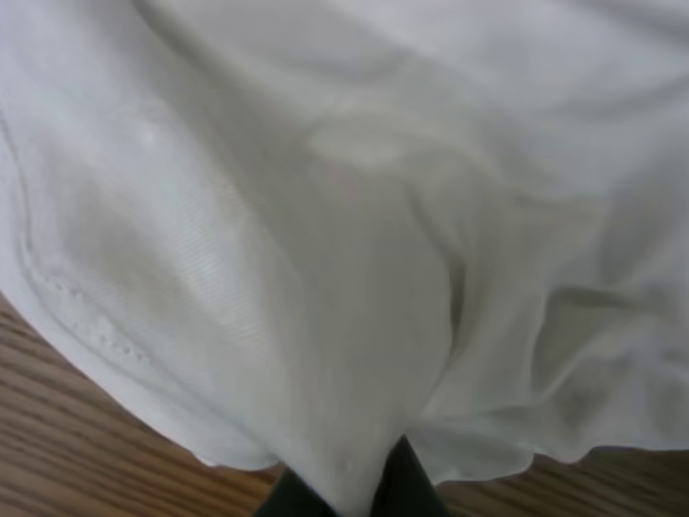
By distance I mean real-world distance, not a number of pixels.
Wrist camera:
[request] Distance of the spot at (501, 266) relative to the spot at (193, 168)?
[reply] Just about 8.8 cm.
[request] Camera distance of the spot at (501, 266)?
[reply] Around 13.3 cm.
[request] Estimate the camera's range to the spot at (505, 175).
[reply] Roughly 12.6 cm from the viewpoint.
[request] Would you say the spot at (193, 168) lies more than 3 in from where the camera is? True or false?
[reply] true
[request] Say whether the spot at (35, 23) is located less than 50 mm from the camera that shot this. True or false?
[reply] false
